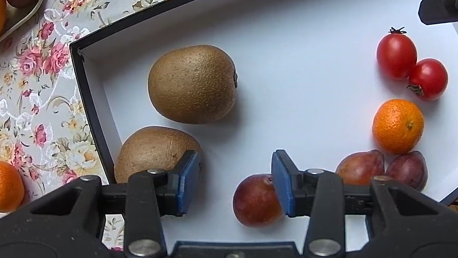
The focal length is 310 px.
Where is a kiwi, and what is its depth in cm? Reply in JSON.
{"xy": [151, 151], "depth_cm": 16.6}
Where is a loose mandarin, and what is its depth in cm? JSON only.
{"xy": [3, 186], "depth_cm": 17.5}
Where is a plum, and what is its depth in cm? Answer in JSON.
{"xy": [257, 200], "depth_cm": 17.7}
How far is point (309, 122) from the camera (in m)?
0.21
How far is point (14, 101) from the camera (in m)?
0.22
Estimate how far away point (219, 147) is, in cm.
21.0
